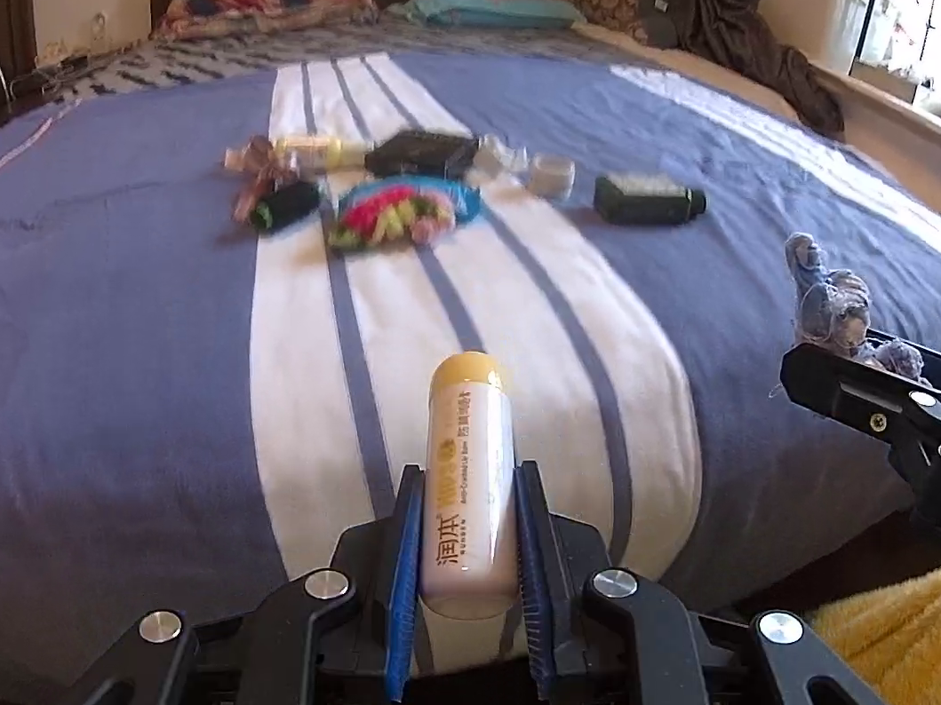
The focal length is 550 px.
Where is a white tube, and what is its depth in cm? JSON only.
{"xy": [468, 518], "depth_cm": 9.9}
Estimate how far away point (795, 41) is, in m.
1.15
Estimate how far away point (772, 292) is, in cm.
30.5
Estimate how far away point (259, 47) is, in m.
1.12
